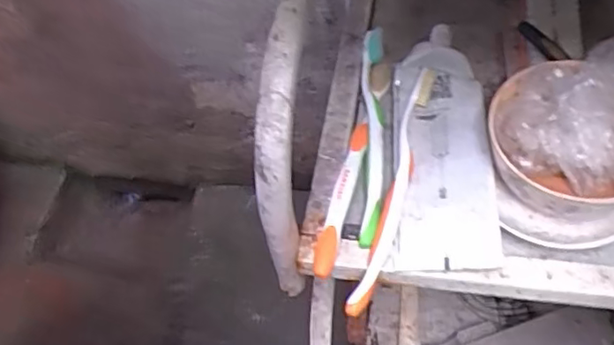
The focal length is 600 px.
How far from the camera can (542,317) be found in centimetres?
56.1

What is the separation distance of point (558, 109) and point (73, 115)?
0.66 m

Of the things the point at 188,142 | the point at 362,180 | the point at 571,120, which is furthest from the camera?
the point at 188,142

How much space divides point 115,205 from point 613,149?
864 mm

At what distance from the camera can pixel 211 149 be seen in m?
0.84

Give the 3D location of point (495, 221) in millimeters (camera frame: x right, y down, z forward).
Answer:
(112, 29, 357)

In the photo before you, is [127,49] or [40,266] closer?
[127,49]

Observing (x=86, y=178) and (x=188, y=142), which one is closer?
(x=188, y=142)

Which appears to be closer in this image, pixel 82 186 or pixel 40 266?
pixel 40 266

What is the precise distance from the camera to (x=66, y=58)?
708mm

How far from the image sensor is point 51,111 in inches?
32.27

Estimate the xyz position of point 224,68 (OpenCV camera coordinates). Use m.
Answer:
(-0.097, -0.122, 0.710)

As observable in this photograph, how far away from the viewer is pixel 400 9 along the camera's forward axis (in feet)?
1.60

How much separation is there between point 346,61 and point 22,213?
26.04 inches

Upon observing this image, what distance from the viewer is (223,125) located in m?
0.79

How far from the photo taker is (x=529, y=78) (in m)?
0.36

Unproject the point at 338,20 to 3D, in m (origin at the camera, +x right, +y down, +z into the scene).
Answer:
(0.032, -0.157, 0.623)

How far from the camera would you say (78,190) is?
0.98 metres

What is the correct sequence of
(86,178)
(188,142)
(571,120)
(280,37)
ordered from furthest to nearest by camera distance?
(86,178)
(188,142)
(571,120)
(280,37)

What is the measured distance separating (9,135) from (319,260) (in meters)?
0.71

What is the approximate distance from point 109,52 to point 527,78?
49.0 centimetres

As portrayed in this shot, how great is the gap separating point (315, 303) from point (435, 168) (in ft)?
0.60

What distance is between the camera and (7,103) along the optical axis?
0.82 meters
